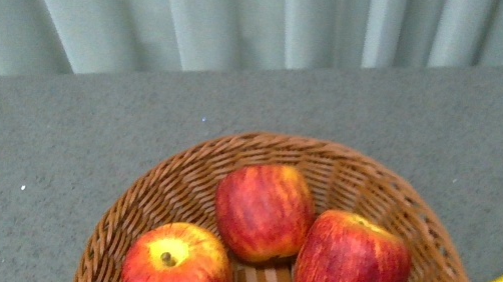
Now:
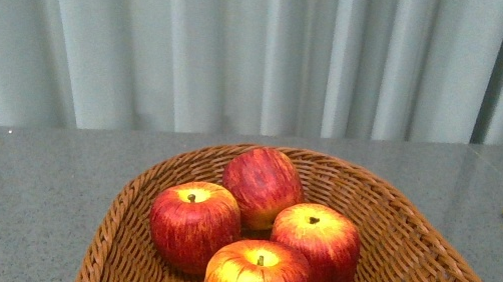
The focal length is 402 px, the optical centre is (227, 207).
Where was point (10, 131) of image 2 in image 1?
[2, 84]
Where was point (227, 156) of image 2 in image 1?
[227, 153]
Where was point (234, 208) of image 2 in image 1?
[217, 269]
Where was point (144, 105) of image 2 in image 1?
[145, 37]
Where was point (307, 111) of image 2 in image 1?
[345, 32]
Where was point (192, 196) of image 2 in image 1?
[167, 255]
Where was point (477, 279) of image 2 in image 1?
out of view
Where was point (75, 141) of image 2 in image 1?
[70, 96]
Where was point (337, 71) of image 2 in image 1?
out of view
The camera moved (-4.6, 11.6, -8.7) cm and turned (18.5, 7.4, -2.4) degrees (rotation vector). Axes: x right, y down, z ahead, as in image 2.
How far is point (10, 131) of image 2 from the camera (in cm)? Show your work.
Match in image 1: (2, 84)
Lens distortion: small
With the camera's turn undone = (2, 84) rotated by (-18.5, -7.4, 2.4) degrees = (-55, 203)
Shift in y = 203 - 131 = 72 px
Pixels from centre = 203 - 207 = -4 px
Depth = (focal length * move down - pixels from centre * move ahead) / shift = (402 * 11.6 - (-4) * (-8.7)) / 72 = (4663.2 - 34.8) / 72 = 4628.4 / 72 = 64.3 cm
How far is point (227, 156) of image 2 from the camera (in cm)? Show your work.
Match in image 1: (227, 153)
Lens distortion: small
With the camera's turn undone = (227, 153) rotated by (-18.5, -7.4, 2.4) degrees = (174, 283)
Shift in y = 283 - 156 = 127 px
Pixels from centre = 283 - 207 = 76 px
Depth = (focal length * move down - pixels from centre * move ahead) / shift = (402 * 11.6 - 76 * (-8.7)) / 127 = (4663.2 - (-661.2)) / 127 = 5324.4 / 127 = 41.9 cm
